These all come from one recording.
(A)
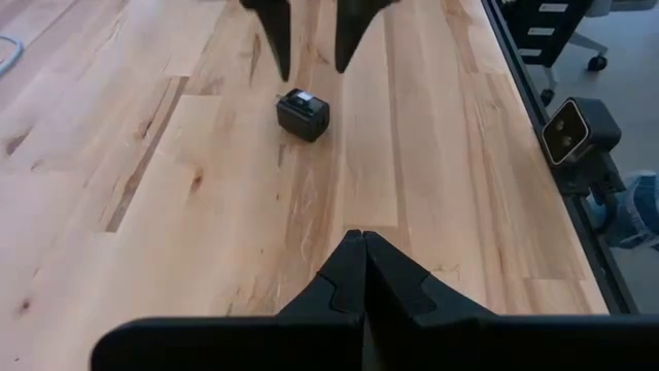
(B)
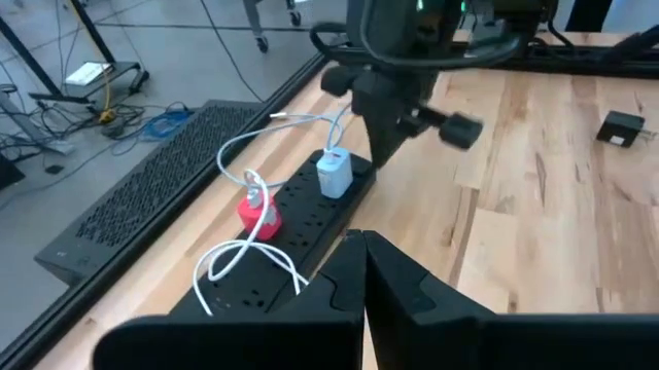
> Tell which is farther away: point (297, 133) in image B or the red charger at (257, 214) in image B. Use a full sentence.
In terms of distance to the camera, between point (297, 133) in image B and the red charger at (257, 214) in image B the larger belongs to point (297, 133) in image B.
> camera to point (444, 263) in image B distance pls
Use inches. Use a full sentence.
Point (444, 263) in image B has a depth from the camera of 13.7 inches.
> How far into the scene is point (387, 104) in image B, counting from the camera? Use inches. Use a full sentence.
Looking through the camera, point (387, 104) in image B is about 12.4 inches away.
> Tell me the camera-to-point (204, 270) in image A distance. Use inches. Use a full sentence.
The distance between the lens and point (204, 270) in image A is 9.6 inches.
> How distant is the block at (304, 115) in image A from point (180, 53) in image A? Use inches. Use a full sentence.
As the crow flies, point (180, 53) in image A to the block at (304, 115) in image A is 8.4 inches.
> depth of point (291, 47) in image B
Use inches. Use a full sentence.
The z-distance from the camera to point (291, 47) in image B is 106.5 inches.
